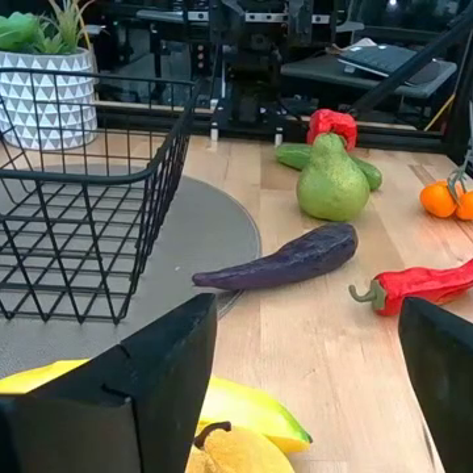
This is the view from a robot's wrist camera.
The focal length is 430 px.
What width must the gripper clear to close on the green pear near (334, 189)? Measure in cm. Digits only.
7.8
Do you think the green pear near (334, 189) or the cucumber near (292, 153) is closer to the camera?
green pear
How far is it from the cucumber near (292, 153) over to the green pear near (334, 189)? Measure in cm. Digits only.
16.7
